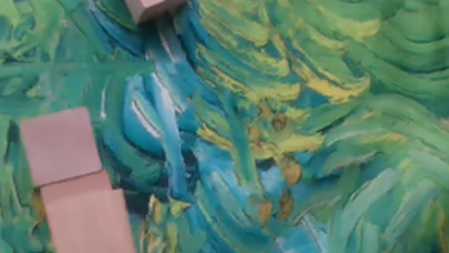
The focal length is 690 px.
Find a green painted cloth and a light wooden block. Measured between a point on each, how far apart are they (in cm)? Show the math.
Green painted cloth: pixel (307, 146), depth ≈ 36.0 cm
Light wooden block: pixel (55, 134), depth ≈ 30.8 cm
Difference across the image ≈ 11.9 cm
Depth difference = 36.0 - 30.8 = 5.2 cm
Straight-line distance = √(difference across the image² + depth difference²) = √(11.9² + 5.2²) = 13.0 cm
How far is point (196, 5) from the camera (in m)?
0.354
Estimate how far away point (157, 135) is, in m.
0.344
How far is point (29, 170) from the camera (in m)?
0.330
